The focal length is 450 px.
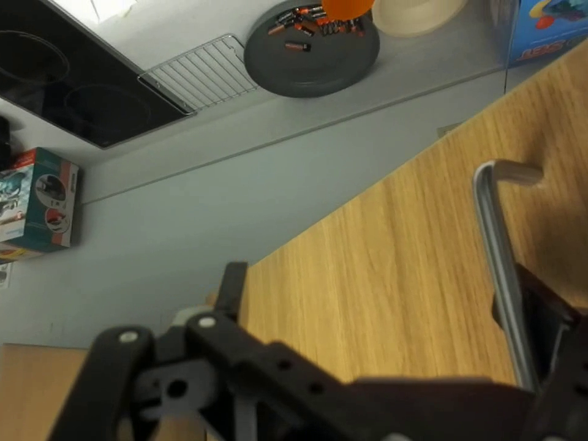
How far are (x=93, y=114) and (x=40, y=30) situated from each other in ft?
0.883

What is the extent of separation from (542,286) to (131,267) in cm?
109.0

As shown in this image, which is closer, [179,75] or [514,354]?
[514,354]

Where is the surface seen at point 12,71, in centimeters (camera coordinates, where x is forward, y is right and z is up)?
(88.4, -56.5, 30.0)

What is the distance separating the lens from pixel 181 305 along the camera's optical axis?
1.015 meters

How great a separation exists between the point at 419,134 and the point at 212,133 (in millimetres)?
503

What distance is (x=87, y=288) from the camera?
1.154 m

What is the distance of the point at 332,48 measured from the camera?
873mm

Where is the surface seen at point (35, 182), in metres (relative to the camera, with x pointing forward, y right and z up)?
(1.111, -0.651, 0.095)

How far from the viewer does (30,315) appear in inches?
48.20

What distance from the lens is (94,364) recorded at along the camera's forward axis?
97mm

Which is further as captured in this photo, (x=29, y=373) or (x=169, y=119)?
(x=169, y=119)

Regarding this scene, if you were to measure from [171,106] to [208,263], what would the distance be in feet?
1.219

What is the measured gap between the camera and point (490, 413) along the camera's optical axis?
88 millimetres

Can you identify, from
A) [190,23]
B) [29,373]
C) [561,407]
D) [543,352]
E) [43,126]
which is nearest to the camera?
[561,407]

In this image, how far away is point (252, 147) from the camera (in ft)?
3.419

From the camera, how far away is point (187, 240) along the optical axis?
1058mm

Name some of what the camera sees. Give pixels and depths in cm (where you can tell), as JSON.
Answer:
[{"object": "bent metal bar handle", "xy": [500, 263], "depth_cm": 14.7}, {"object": "teal box", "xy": [16, 207], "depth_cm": 108.9}, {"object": "wire rack", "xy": [204, 73]}, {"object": "black cooktop", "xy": [38, 67], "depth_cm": 87.8}, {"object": "light wooden cabinet door", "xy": [362, 263]}, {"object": "dark plate", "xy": [311, 61], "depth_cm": 90.4}]
